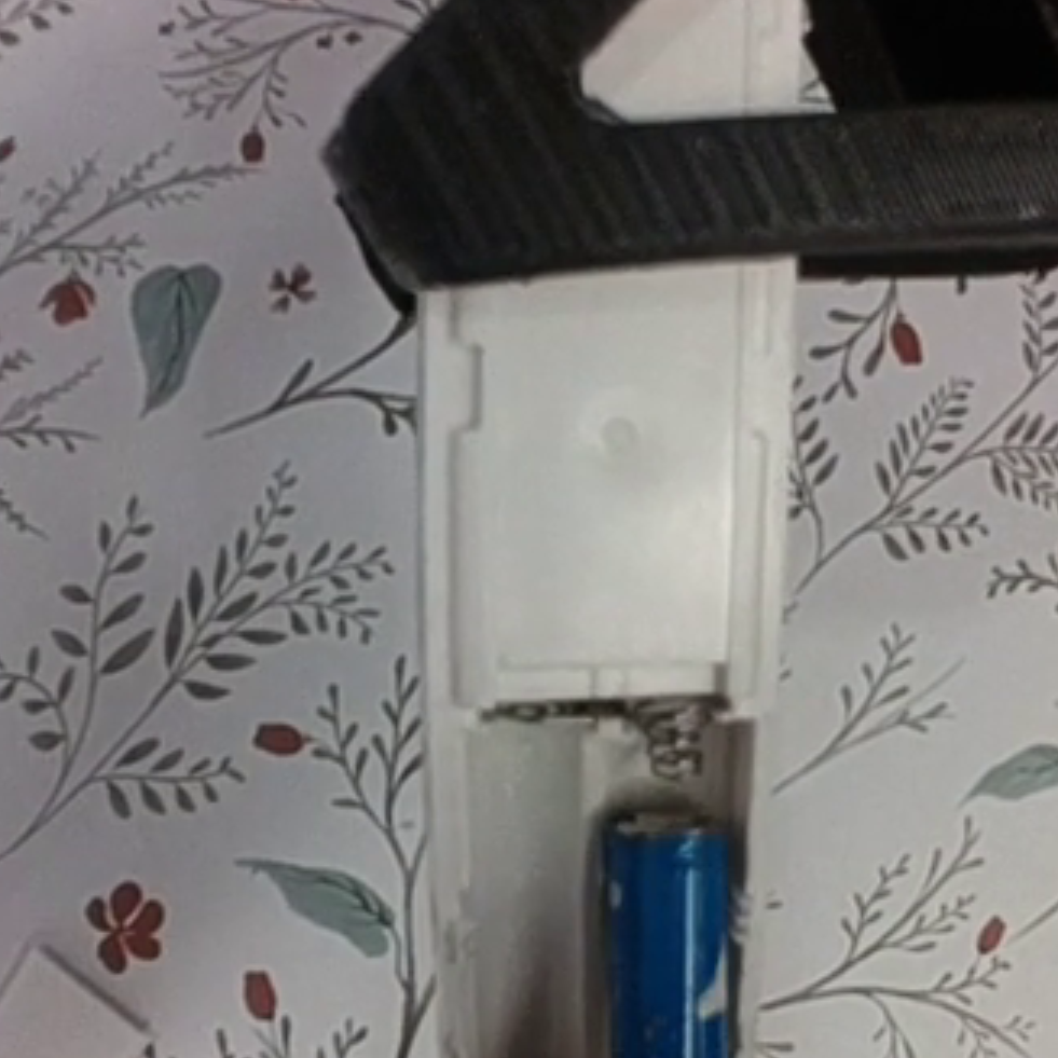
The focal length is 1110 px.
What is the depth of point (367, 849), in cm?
20.0
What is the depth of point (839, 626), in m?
0.225
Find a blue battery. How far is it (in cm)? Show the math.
Position in the image: (664, 859)
Edge pixels: (613, 1045), (729, 1045)
Size in pixels = 729 - 613 = 116 px
True size ~ 1.0 cm
Depth = focal length * true size / size in pixels = 1110 * 1.0 / 116 = 9.6 cm
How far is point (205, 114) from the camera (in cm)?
21.6
